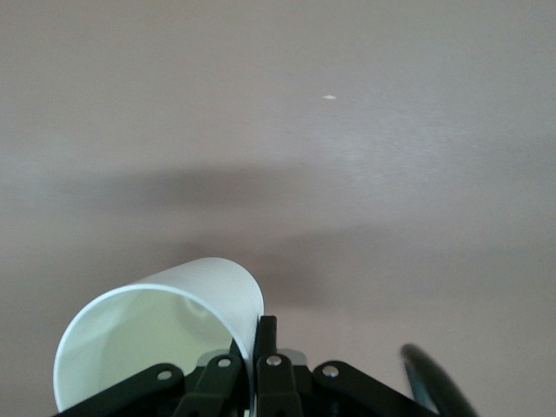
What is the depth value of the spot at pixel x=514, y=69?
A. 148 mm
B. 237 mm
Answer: B.
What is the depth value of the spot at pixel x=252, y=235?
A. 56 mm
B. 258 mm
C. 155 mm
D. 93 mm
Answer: B.
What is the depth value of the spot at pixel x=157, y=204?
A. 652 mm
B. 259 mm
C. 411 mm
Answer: B.
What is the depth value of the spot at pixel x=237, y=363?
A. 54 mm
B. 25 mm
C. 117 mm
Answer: C.
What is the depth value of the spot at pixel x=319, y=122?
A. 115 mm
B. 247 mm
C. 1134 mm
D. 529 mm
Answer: B.
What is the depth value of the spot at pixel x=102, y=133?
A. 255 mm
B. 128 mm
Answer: A.
